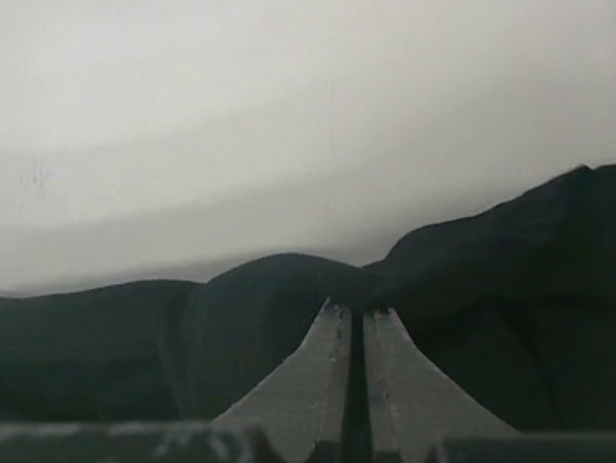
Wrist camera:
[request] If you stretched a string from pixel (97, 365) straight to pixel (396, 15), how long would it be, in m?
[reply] 0.325 m
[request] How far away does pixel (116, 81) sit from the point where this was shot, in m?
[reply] 0.563 m
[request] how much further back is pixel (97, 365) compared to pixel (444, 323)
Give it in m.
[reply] 0.163 m
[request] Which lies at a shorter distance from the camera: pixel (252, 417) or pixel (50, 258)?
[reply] Pixel (252, 417)
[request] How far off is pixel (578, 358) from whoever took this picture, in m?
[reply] 0.319 m
